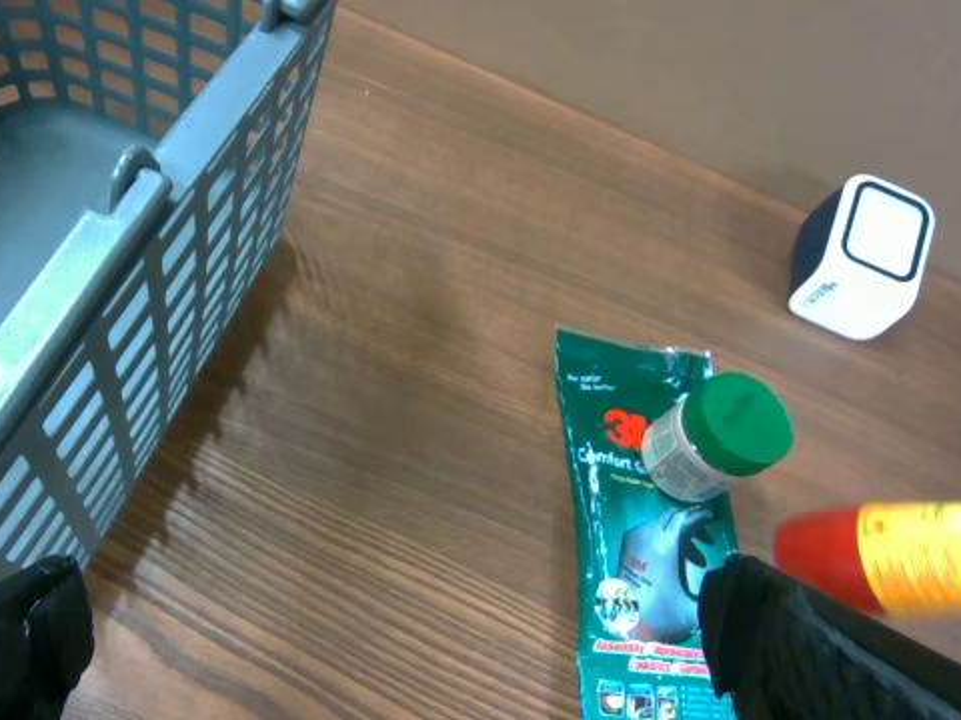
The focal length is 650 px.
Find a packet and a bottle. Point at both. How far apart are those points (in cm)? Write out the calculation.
Packet: at (653, 539), depth ≈ 44.9 cm
Bottle: at (719, 439), depth ≈ 40.9 cm
Gap in the image plane ≈ 7.9 cm
Depth gap = 44.9 − 40.9 = 4.0 cm
Total distance = √(gap in the image plane² + depth gap²) = √(7.9² + 4.0²) = 8.9 cm
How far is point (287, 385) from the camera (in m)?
0.464
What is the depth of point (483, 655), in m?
0.402
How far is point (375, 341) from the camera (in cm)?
49.7
